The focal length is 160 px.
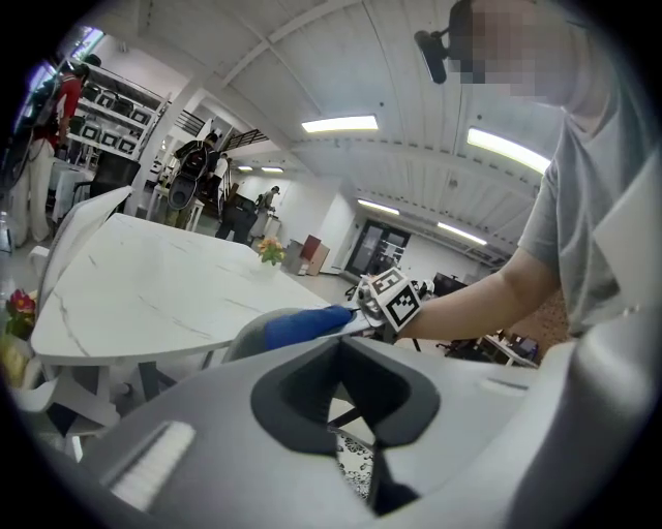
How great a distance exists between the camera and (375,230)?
17.012ft

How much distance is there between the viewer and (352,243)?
544.1cm

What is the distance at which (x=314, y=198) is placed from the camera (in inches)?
161.45

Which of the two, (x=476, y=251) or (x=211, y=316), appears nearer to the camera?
(x=211, y=316)

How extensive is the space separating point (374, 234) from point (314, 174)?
271.1 centimetres

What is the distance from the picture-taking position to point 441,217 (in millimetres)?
3396

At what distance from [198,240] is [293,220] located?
3.957 meters

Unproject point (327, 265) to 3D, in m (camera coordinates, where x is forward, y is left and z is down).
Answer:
(4.833, 0.243, 0.114)

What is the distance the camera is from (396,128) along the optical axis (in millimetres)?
1712

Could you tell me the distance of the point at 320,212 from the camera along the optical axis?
3.991 metres

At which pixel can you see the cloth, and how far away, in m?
(305, 328), 0.221 m

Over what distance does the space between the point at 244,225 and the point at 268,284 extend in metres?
1.872

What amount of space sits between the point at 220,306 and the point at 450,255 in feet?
18.525

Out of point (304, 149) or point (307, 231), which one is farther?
point (307, 231)

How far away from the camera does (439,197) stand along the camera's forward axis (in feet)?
9.292

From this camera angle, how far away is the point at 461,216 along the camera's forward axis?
9.701ft

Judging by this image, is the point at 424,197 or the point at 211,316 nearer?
the point at 211,316

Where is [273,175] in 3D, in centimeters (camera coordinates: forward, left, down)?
(486.9, 216.2, -303.7)
